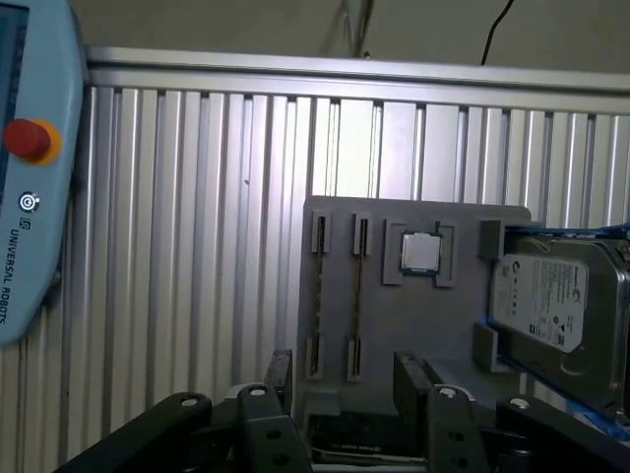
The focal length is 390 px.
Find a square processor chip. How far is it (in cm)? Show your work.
Position in the image: (420, 254)
Opposite edges: (418, 273), (422, 232)
Span in pixels = sqrt((422 - 418)^2 + (273 - 232)^2) = 41 px
True span: about 3.6 cm
Depth = focal length * true span / span in pixels = 390 * 3.6 / 41 = 34.2 cm
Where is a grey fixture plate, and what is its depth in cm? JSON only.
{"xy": [432, 315], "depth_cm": 35.2}
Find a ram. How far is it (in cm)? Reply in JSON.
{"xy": [358, 297], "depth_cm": 34.8}
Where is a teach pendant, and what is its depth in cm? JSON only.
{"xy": [31, 168], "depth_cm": 31.4}
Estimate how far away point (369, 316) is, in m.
0.35
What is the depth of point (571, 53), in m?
1.02
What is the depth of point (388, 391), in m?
0.35
